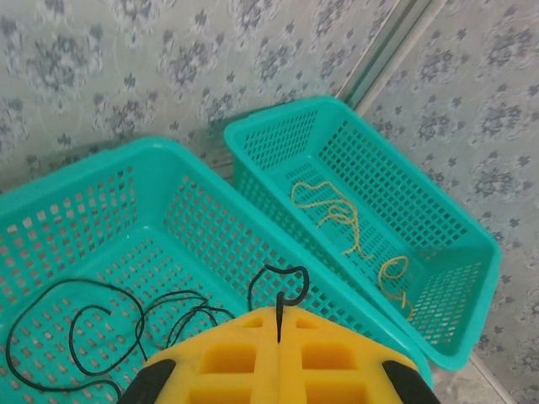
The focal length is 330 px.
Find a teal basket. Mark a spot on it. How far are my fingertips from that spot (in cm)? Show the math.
Where the fingertips would meet: at (278, 326), depth ≈ 9.3 cm
Teal basket: at (313, 140), depth ≈ 56.4 cm
Ahead = object depth − fingertip depth = 56.4 − 9.3 = 47.1 cm
Right of the fingertips ≈ 6.7 cm
Down from the fingertips ≈ -14.0 cm
Straight-line distance = √(ahead² + right² + down²) = √(47.1² + 6.7² + (-14.0)²) = 49.6 cm
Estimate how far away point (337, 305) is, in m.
0.311
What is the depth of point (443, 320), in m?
0.380
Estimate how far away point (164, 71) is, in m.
0.322
